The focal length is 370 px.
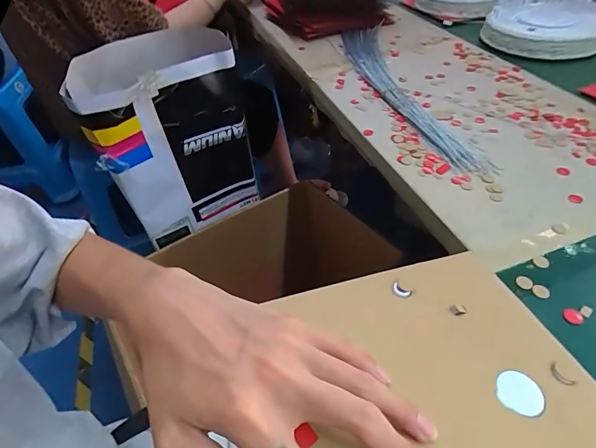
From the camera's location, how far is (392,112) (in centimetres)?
57.9

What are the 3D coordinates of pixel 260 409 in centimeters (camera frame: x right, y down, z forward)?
(-1.8, 8.8, 17.7)

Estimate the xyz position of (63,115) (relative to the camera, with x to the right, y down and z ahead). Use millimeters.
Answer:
(-609, -281, 966)

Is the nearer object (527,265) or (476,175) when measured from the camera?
(527,265)

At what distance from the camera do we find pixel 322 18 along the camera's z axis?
31.02 inches

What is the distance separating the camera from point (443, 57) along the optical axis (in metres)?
0.715

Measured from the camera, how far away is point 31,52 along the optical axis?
0.878m

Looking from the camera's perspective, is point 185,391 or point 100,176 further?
point 100,176

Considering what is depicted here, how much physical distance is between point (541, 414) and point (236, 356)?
0.592ft

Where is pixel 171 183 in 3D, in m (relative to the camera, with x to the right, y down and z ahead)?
(-0.272, -0.087, 0.803)

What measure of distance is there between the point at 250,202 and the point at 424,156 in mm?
532

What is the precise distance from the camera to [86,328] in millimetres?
1223

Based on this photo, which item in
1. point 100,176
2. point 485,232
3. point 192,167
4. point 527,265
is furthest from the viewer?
point 100,176

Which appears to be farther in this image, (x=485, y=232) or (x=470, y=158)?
(x=470, y=158)

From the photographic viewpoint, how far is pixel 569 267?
34.7 centimetres

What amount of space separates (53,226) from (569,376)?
1.306 feet

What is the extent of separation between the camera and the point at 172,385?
19.3cm

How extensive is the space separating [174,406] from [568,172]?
48.3 cm

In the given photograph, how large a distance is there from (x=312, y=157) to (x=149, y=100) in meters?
1.158

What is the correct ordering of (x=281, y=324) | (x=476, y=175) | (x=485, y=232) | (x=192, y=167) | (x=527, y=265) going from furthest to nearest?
(x=192, y=167) → (x=476, y=175) → (x=485, y=232) → (x=527, y=265) → (x=281, y=324)

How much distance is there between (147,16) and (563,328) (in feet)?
3.205

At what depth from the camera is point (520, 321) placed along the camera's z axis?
263mm

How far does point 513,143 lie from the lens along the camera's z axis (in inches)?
19.24
